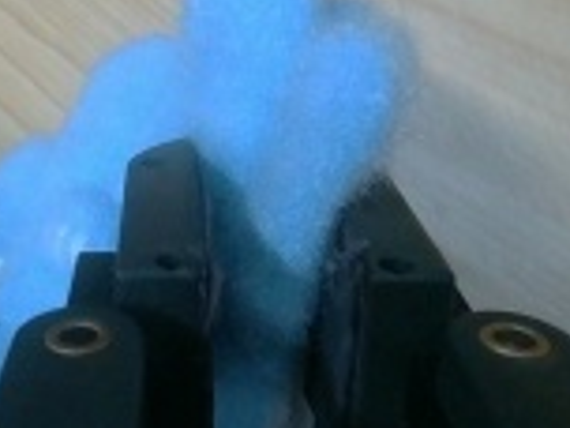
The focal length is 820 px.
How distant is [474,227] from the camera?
0.150 metres

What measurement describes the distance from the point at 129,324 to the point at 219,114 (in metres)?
0.035

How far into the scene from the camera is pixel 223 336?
90 millimetres

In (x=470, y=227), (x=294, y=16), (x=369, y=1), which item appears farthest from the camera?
(x=369, y=1)

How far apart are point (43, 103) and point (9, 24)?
0.091 feet

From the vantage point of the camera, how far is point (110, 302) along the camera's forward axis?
0.258 feet

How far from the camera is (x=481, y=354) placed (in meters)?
0.073

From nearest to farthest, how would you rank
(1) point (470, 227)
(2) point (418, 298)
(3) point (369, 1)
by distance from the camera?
1. (2) point (418, 298)
2. (1) point (470, 227)
3. (3) point (369, 1)

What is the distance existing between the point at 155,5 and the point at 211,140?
9.8cm

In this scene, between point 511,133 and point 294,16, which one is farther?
point 511,133

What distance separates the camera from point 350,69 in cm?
9.2

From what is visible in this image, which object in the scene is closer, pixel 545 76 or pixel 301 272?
pixel 301 272

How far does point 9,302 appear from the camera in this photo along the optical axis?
4.96 inches

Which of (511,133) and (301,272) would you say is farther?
(511,133)

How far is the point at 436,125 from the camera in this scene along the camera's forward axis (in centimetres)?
15.9

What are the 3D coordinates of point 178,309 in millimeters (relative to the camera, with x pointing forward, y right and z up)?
(74, -10, -9)

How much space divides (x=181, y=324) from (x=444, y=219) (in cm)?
8.6

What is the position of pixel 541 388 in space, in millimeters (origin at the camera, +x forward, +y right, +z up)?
(69, 20, -14)

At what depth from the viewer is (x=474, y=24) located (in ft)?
0.546

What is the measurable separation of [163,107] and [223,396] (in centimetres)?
3.9

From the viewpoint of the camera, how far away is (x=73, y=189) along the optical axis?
0.410 ft

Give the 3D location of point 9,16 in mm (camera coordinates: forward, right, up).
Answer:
(194, -69, 49)

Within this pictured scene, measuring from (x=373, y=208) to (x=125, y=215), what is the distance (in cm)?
2.6
